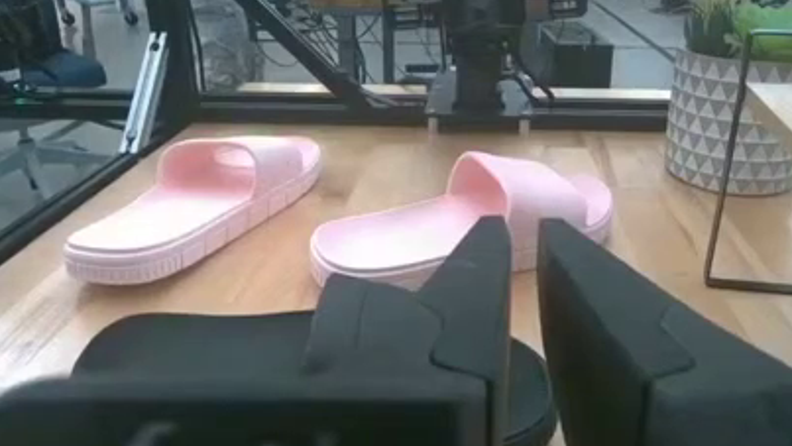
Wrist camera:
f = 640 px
[request] If a scanner moves across this frame right to left, which of the wide strap at (535, 191) or the pink slide at (228, 179) gets scanned earlier?
[reply] the wide strap
[request] Suppose someone at the camera is told the wide strap at (535, 191) is leftward of the pink slide at (228, 179). Were they told the truth?
[reply] no
